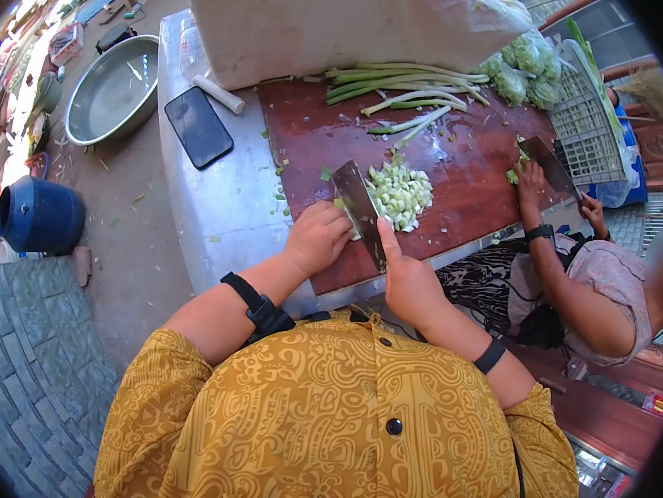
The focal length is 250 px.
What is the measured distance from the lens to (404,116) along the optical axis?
44.2 cm

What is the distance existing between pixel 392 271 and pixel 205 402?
25.0 centimetres

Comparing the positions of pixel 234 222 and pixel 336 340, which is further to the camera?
pixel 234 222

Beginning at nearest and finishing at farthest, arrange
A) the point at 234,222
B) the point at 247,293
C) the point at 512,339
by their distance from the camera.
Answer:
the point at 247,293
the point at 234,222
the point at 512,339

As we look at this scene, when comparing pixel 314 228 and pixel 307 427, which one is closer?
pixel 307 427

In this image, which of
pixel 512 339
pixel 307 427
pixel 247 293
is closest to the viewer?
pixel 307 427

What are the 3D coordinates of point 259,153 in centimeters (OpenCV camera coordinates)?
(-12.0, -16.1, 39.3)

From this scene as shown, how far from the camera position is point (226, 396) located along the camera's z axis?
0.483 feet

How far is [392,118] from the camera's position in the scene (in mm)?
434

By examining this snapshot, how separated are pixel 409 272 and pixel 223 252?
0.281m

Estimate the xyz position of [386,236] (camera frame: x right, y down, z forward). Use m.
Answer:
(0.072, -0.017, 0.323)

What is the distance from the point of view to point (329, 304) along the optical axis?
424 millimetres

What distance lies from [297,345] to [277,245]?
23.9 centimetres

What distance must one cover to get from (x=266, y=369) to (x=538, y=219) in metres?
0.625

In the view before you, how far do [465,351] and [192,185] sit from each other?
46.5 cm

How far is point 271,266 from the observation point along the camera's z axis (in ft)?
1.092

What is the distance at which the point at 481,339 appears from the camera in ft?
0.846

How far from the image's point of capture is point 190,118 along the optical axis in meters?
0.349

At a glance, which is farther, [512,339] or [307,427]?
[512,339]

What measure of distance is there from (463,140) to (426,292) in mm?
394

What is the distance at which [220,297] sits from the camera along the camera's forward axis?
0.890 ft

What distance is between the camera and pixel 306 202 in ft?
1.333

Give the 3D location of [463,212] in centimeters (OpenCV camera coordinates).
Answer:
(27.6, -7.5, 47.4)
